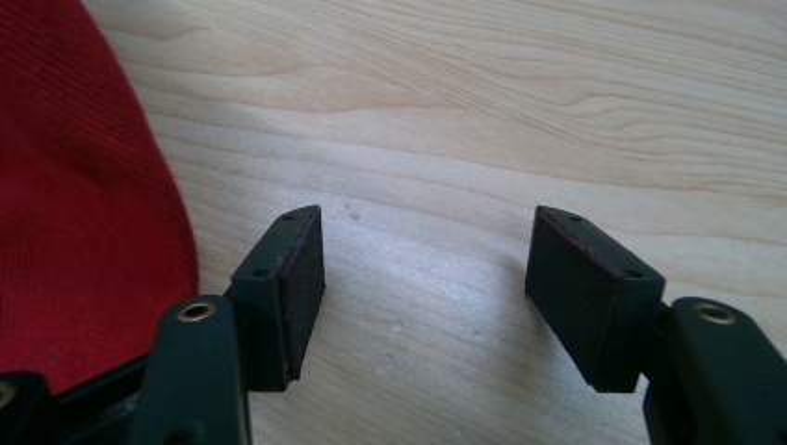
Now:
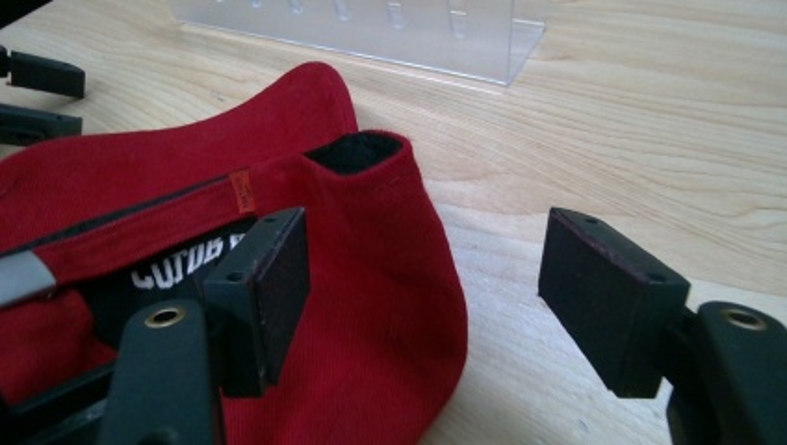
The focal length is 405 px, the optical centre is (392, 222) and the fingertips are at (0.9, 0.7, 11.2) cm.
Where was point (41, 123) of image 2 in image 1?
out of view
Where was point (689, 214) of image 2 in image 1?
[524, 103]
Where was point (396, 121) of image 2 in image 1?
[187, 7]
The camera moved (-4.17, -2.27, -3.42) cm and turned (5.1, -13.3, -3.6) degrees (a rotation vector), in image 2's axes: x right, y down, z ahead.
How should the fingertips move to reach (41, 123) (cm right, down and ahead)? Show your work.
Match in image 1: out of view, so can't triangulate
Depth by eye ≈ 24.1 cm
Right of the camera ≈ -21.1 cm
Down from the camera ≈ -6.0 cm
From the fingertips = (right, down, depth) − fingertips = (-21.1, -6.0, 24.1) − (0.9, 0.7, 11.2) = (-22.0, -6.7, 12.9) cm
Would closing now pinch that exact spot? no
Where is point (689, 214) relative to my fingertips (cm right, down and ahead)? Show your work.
Match in image 1: (524, 103)
Lens distortion: small
Without the rotation = (524, 103) rotated by (-5.1, 13.3, 3.6) degrees = (641, 143)
Disparity in y = 143 − 214 = -71 px
Pixels from centre = 143 − 222 = -79 px
Depth = (focal length × move down − pixels from centre × move ahead) ÷ disparity = (405 × (-2.27) − (-79) × (-3.42)) ÷ (-71) = (-919.35 − 270.18) ÷ (-71) = -1189.53 ÷ (-71) = 16.8 cm
Right of the camera ≈ 12.5 cm
Down from the camera ≈ -0.3 cm
From the fingertips = (right, down, depth) − fingertips = (12.5, -0.3, 16.8) − (0.9, 0.7, 11.2) = (11.6, -1.0, 5.6) cm
Would closing now pinch that exact spot? no
